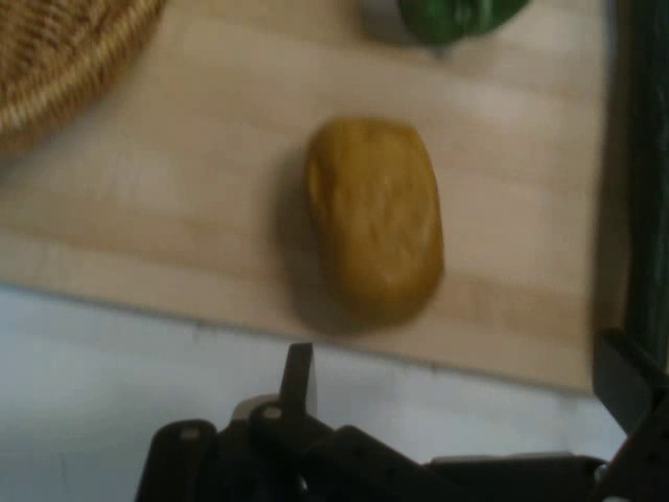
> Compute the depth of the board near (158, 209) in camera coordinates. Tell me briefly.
Somewhere near 302mm.
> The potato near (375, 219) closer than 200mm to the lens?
No
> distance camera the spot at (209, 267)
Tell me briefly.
It's about 300mm away.
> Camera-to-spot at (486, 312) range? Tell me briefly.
The spot at (486, 312) sits about 305mm away.
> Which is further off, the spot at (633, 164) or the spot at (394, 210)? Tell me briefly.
The spot at (633, 164) lies farther out.
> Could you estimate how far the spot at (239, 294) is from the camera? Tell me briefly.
Estimated at 299mm.
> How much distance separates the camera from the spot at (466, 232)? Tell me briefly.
Somewhere near 312mm.
